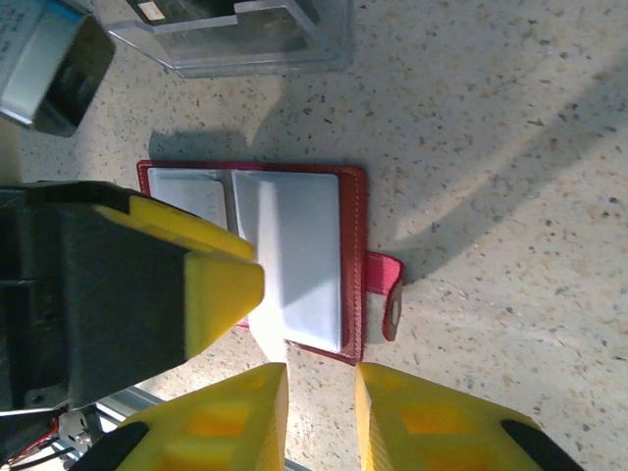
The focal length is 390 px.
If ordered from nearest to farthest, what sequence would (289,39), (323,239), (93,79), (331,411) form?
(93,79), (289,39), (323,239), (331,411)

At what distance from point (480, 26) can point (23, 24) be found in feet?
0.488

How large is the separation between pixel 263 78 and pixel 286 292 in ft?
0.365

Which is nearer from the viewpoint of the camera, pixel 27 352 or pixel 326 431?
pixel 27 352

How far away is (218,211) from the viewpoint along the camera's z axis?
22.4cm

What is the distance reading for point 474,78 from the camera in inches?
5.71

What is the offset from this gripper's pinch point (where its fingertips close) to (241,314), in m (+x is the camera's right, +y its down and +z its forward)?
(-0.028, -0.007, 0.048)

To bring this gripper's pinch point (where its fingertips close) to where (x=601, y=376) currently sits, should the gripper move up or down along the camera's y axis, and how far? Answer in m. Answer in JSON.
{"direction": "down", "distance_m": 0.020}

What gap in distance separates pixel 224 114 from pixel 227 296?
0.118m

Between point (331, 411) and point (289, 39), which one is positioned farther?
point (331, 411)

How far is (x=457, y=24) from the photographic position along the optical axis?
143 millimetres

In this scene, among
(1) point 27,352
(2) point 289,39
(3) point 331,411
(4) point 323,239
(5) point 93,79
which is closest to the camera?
(1) point 27,352

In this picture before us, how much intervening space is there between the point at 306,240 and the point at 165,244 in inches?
3.46

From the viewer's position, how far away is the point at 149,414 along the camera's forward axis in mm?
66

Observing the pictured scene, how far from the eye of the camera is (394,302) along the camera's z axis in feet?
0.607

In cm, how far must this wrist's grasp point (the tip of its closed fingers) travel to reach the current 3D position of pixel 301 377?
15.1

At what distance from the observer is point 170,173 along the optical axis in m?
0.232

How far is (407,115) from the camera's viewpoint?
16.1 centimetres

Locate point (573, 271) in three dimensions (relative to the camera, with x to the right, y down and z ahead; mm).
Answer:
(99, 12, 147)

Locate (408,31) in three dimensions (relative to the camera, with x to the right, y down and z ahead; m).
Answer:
(0.037, -0.083, 0.152)

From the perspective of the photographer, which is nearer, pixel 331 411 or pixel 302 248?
pixel 302 248

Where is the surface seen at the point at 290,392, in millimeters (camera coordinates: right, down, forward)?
(-16, 98, 244)

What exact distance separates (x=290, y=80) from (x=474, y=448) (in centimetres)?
17.0

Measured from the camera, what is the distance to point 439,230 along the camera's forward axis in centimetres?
16.8

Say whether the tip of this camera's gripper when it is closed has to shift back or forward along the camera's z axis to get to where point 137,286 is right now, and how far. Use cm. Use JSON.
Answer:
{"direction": "forward", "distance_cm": 2.2}

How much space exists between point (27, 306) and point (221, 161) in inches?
5.08

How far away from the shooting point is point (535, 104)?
0.452ft
